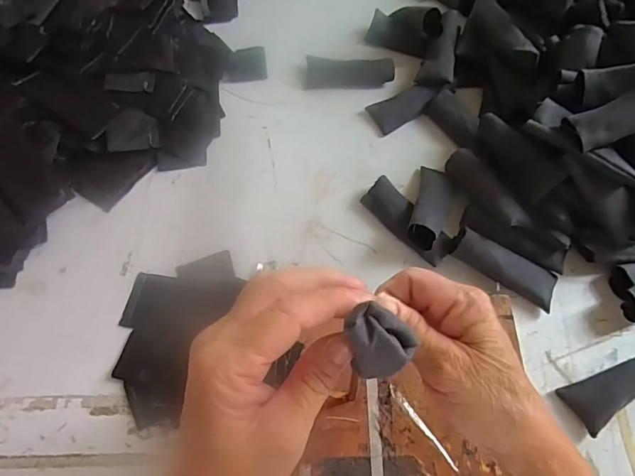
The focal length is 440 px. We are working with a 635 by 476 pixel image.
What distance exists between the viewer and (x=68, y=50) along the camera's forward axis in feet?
1.64

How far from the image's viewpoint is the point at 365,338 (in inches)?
6.66

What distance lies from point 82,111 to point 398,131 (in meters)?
0.36

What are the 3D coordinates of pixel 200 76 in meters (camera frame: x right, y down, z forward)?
(-0.142, -0.197, 0.532)

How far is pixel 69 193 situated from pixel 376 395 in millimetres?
381

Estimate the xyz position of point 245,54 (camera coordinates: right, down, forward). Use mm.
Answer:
(-95, -242, 576)

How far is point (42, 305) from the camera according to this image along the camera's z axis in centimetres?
43.1

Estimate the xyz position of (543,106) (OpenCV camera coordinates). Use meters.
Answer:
(0.206, -0.120, 0.399)

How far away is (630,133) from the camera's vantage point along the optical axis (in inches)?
14.71

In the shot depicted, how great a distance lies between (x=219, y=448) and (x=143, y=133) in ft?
1.33

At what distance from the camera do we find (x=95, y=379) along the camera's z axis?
396mm

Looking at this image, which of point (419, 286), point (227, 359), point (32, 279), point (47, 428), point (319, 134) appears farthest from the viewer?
point (319, 134)

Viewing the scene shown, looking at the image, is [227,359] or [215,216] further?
[215,216]

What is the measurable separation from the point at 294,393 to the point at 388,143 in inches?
14.88

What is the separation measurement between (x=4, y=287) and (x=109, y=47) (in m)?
0.29

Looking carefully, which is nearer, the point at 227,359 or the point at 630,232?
the point at 227,359

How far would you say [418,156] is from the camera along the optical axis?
49.5 centimetres

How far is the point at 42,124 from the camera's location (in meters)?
0.48

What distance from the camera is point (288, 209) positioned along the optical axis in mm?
477

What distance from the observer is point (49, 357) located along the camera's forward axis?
0.41 meters

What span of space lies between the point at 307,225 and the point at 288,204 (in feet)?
0.11

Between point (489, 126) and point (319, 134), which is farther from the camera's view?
point (319, 134)

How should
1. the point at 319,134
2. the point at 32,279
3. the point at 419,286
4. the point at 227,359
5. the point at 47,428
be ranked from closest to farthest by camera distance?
the point at 227,359 < the point at 419,286 < the point at 47,428 < the point at 32,279 < the point at 319,134
